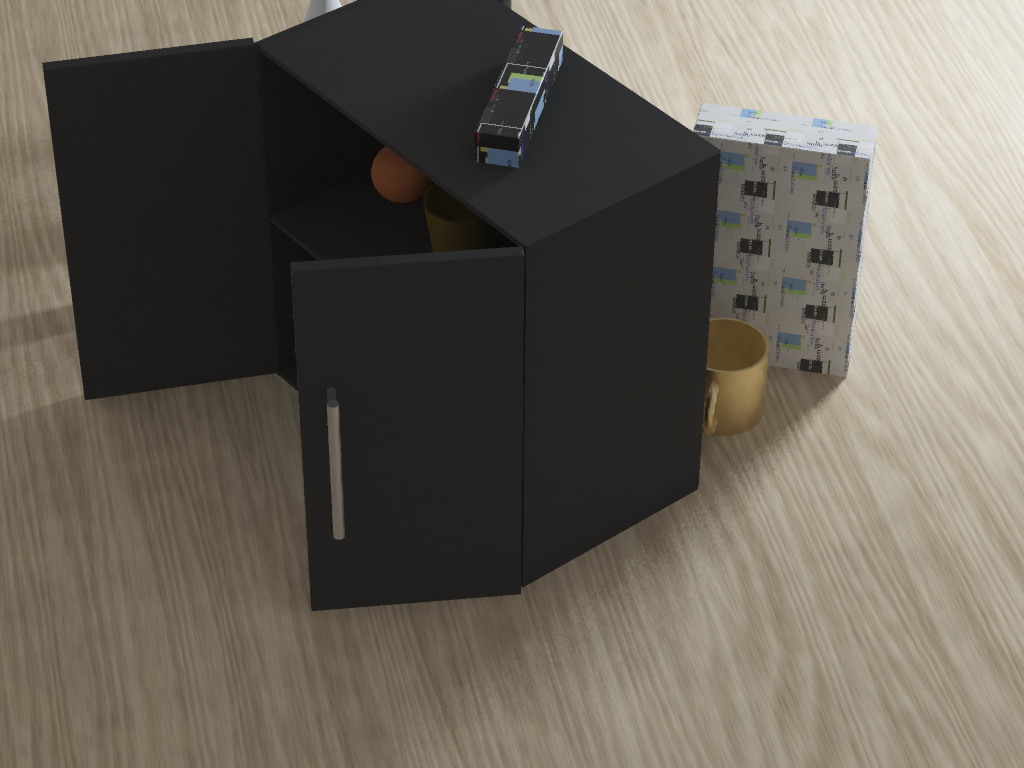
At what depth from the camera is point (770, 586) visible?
104.36 inches

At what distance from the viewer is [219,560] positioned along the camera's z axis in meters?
2.675

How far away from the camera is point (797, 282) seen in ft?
9.281

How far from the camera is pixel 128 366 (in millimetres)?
2839

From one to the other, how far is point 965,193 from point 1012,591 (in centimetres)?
65.6

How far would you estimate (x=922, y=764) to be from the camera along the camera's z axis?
8.120 feet

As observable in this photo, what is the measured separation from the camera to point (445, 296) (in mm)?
2391

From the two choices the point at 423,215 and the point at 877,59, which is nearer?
the point at 423,215

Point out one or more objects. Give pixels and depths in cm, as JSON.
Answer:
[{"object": "box", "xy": [518, 97], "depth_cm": 249.8}]

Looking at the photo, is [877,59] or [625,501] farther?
[877,59]

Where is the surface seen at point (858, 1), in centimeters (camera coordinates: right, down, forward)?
(44.0, -48.5, 346.5)

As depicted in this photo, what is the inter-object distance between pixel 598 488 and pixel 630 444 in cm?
5.3

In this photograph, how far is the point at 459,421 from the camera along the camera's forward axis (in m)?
2.486

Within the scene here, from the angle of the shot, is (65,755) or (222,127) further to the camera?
(222,127)

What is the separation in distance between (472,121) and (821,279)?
479 millimetres

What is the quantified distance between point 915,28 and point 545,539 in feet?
3.588

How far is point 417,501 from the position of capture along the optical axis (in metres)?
2.543

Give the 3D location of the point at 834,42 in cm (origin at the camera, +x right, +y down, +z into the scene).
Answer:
(40.1, -42.4, 339.1)
